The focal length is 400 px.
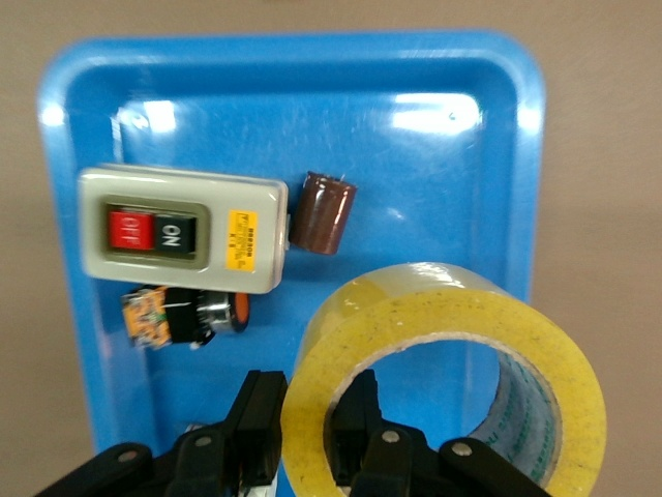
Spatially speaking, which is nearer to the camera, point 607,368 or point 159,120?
point 159,120

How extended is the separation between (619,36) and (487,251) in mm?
140

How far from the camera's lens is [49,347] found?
10.49 inches

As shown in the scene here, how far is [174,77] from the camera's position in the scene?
0.21 m

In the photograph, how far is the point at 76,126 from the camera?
214mm

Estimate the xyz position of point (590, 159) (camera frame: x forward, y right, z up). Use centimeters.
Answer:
(24.0, 15.5, 5.6)

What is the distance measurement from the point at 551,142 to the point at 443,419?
0.19 metres

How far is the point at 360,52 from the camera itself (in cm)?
20.4

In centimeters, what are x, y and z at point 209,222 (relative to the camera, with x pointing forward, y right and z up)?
(19.6, -6.1, 1.5)

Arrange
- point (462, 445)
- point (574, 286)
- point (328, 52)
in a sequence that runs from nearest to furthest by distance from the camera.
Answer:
point (462, 445)
point (328, 52)
point (574, 286)

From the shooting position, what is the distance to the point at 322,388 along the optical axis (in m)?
0.12

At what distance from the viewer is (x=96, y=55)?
20.3 centimetres

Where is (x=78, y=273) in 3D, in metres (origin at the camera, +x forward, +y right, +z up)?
(0.225, -0.145, -0.012)

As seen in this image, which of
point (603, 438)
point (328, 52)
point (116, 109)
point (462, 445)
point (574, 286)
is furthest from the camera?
point (574, 286)

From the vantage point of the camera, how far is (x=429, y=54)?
20.4cm

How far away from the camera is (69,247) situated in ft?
0.73

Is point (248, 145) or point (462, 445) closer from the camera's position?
point (462, 445)

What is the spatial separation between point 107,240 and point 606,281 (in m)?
0.30

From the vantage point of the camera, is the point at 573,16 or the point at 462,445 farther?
the point at 573,16

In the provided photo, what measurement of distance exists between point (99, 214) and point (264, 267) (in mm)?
84

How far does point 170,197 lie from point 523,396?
17.6 centimetres

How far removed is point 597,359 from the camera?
10.59 inches

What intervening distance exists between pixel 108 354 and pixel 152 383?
0.142ft
